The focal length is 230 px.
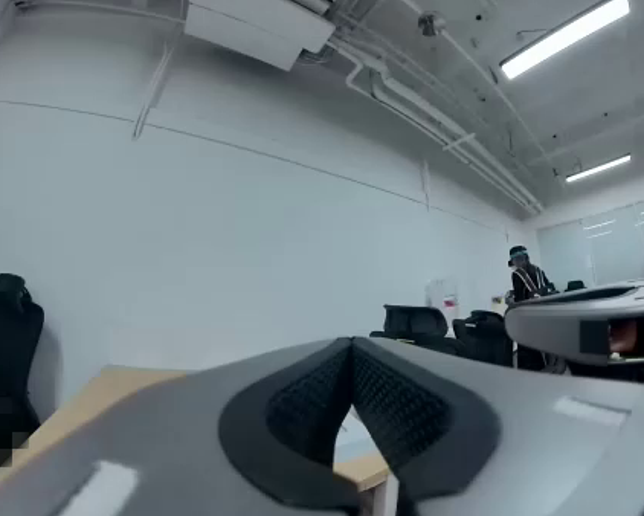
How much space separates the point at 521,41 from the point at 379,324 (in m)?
3.48

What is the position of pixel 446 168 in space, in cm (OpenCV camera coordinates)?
(179.7, -128.4, 287.0)

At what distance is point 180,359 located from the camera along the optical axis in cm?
114.0

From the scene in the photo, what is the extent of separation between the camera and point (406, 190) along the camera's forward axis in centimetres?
227.6

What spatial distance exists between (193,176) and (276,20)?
1.18 meters

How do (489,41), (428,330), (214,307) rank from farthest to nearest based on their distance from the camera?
(489,41) > (214,307) > (428,330)

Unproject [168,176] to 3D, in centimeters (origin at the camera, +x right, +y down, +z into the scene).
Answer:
(-92.8, -45.6, 121.8)

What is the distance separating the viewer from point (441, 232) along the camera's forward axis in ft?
8.17

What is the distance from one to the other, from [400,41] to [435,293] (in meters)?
2.82

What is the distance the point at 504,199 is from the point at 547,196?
1503mm

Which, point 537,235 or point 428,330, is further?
point 537,235

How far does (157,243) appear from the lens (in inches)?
45.72

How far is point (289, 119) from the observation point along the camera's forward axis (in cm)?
168.3

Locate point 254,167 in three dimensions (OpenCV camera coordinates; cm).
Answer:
(-47.8, -61.0, 149.3)

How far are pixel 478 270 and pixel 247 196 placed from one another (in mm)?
3092

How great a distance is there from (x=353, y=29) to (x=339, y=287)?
2.15 m

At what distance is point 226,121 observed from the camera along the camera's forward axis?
142.7 cm

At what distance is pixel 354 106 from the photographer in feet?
6.89

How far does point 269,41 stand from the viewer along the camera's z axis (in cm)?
123.7

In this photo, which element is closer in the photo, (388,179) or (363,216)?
(363,216)

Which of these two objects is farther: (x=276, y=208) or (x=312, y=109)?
(x=312, y=109)

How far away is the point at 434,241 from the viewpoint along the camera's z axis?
237.0 centimetres

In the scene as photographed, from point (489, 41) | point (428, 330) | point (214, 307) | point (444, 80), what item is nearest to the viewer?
point (428, 330)
